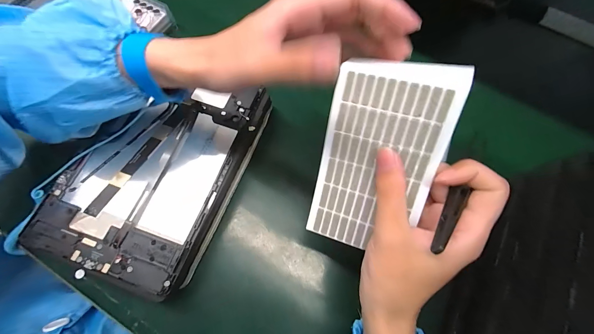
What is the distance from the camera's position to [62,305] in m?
0.291

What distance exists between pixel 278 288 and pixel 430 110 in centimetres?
24.0

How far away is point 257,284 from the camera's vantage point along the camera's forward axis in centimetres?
30.8

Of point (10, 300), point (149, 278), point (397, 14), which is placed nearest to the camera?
point (397, 14)

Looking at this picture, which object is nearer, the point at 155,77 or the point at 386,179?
the point at 386,179

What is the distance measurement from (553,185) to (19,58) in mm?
440

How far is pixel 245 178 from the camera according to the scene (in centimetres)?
34.6

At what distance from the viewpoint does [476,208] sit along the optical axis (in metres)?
0.180

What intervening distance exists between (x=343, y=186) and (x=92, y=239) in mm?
233

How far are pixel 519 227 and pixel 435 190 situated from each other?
12.1cm

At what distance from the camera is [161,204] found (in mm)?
327

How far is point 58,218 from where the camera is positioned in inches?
10.23

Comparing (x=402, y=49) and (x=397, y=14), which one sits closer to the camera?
(x=397, y=14)

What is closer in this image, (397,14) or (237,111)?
(397,14)

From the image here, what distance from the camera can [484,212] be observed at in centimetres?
17.8

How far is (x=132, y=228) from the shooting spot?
25.8 centimetres

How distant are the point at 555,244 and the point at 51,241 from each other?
0.427 meters

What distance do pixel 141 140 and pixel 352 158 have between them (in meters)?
0.227

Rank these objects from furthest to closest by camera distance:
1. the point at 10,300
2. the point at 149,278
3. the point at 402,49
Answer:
the point at 10,300, the point at 149,278, the point at 402,49

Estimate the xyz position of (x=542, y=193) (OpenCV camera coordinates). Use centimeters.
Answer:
(21.7, 2.4, 24.2)

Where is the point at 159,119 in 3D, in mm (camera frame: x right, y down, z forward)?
(-152, -53, 304)

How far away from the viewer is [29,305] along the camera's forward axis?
28.2 cm

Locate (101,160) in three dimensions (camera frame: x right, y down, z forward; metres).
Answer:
(-0.204, -0.006, 0.285)
